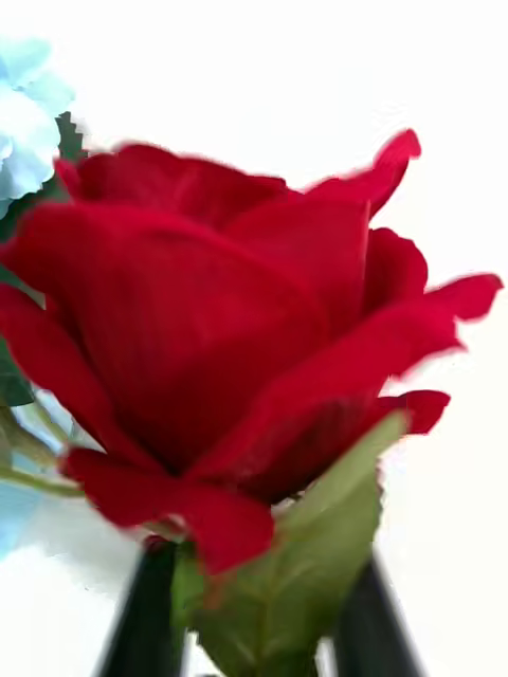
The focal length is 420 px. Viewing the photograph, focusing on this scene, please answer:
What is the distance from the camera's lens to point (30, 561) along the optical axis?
0.476 ft

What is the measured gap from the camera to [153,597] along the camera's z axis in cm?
7.5

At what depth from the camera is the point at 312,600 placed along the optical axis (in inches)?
2.81

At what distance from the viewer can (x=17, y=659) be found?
5.90 inches
